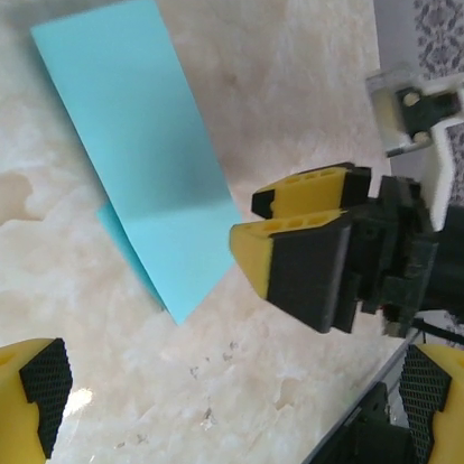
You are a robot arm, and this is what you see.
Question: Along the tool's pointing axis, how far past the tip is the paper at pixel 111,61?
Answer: 0.194 meters

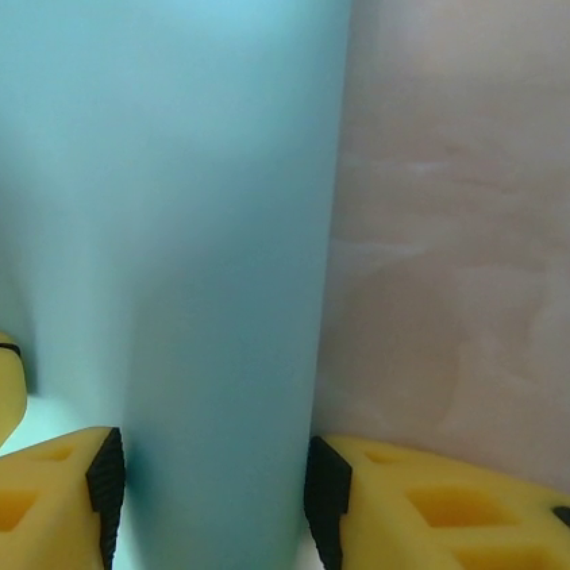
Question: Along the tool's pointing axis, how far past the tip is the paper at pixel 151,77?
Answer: 0.025 meters

